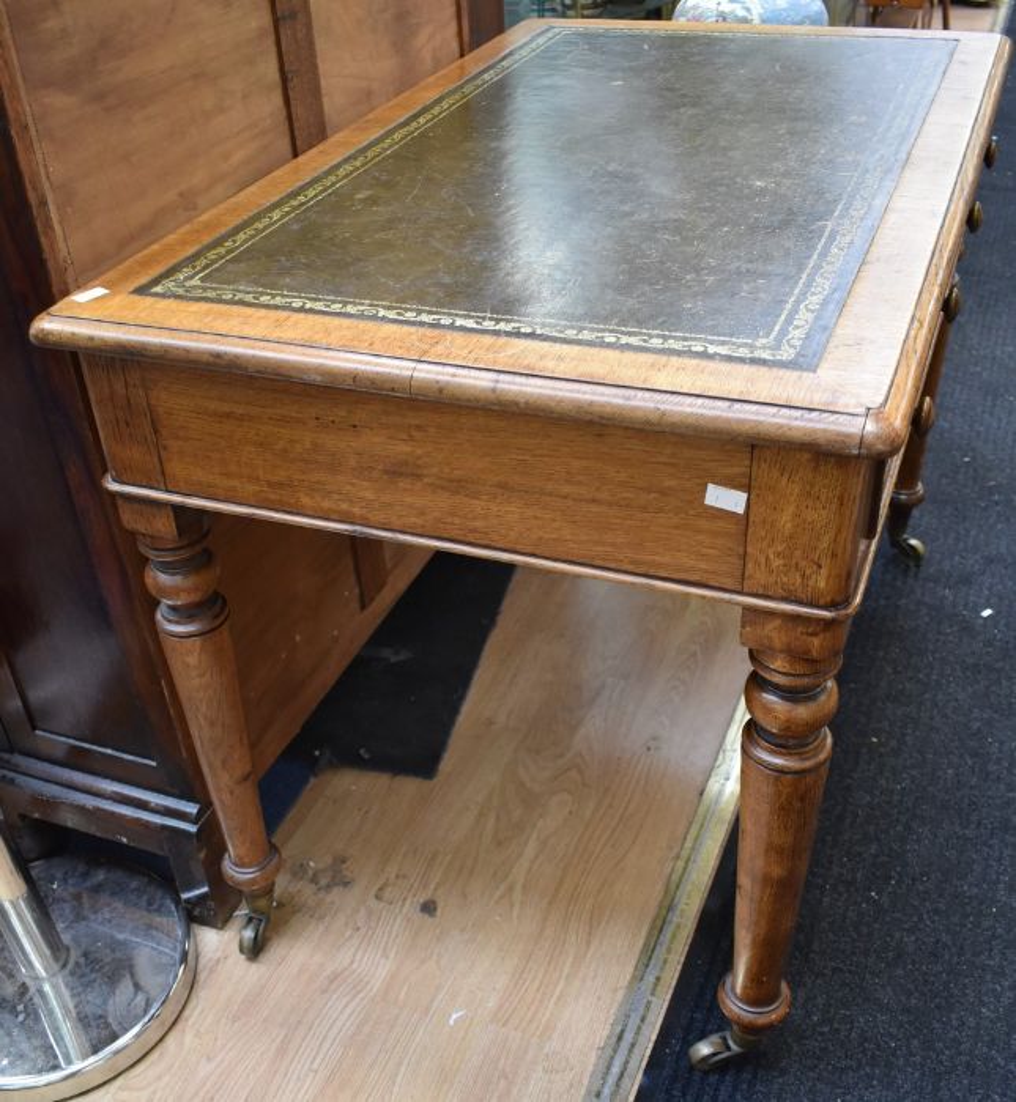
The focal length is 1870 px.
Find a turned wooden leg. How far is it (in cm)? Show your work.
Position in the image: (775, 817)
Edge pixels: (744, 1050), (800, 619)
Size in the image = sqrt((800 - 744)**2 + (1050 - 619)**2) = 435 px
Actual size ~ 46.7 cm
Depth = focal length * actual size / size in the image = 1870 * 46.7 / 435 = 200.8 cm
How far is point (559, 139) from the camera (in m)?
2.407
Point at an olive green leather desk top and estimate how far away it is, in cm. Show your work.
Position in the image: (607, 227)
Edge pixels: (40, 329), (969, 188)
Size in the image = sqrt((969 - 40)**2 + (329 - 188)**2) = 940 px
Actual size ~ 105.8 cm
Depth = focal length * actual size / size in the image = 1870 * 105.8 / 940 = 210.5 cm
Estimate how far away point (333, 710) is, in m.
2.972
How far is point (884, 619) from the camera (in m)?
3.128
